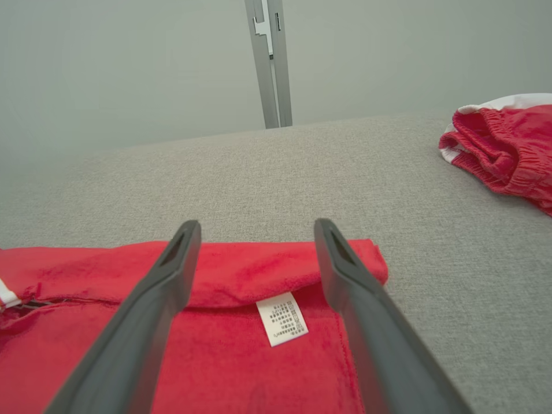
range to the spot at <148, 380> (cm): 6.3
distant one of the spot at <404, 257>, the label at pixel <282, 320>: spot at <404, 257>
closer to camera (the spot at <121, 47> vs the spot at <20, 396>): spot at <20, 396>
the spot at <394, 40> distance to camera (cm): 64.9
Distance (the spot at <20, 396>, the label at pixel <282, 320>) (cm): 18.5
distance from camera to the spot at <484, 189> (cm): 27.6
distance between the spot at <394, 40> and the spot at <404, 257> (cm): 60.8
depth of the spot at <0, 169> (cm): 86.3
